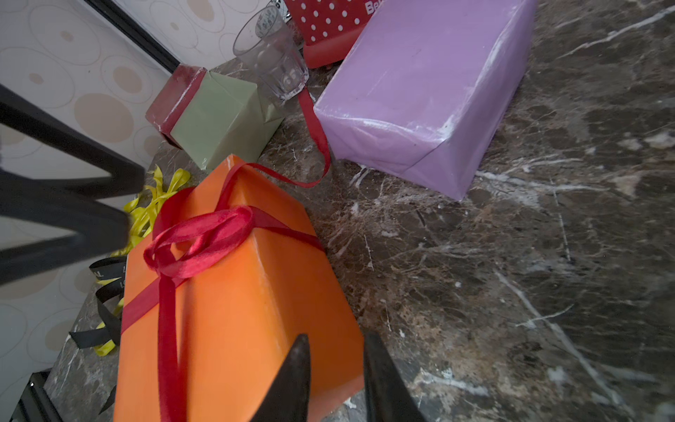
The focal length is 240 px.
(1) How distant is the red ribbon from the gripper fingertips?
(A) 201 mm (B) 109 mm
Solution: B
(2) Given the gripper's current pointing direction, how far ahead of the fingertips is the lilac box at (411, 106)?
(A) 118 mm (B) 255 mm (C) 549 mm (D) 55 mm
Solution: A
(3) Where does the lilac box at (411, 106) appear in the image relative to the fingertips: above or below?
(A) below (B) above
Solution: B
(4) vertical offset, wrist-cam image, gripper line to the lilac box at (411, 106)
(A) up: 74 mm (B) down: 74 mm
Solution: A
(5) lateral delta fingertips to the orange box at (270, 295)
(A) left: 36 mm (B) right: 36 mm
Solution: A
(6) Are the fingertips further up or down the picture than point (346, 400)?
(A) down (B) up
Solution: B
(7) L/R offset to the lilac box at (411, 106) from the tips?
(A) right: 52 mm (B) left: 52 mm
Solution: A
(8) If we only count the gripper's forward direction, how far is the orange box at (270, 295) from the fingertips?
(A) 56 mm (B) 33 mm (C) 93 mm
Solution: B
